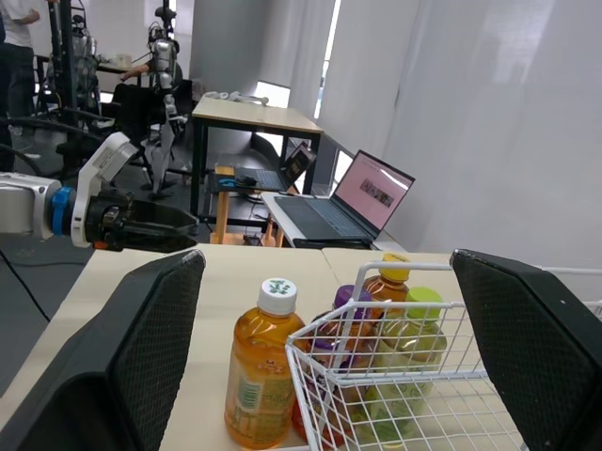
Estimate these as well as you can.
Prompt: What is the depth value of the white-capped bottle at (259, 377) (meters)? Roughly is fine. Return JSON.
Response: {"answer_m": 0.30}

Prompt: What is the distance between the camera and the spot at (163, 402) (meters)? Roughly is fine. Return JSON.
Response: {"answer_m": 0.07}

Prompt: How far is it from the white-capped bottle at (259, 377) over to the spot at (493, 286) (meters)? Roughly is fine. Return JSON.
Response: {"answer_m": 0.25}

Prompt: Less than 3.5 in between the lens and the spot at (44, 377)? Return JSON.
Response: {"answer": true}

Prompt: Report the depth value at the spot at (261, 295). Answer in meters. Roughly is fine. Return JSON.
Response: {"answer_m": 0.29}

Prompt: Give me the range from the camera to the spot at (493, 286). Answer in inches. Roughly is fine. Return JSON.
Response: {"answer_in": 3}

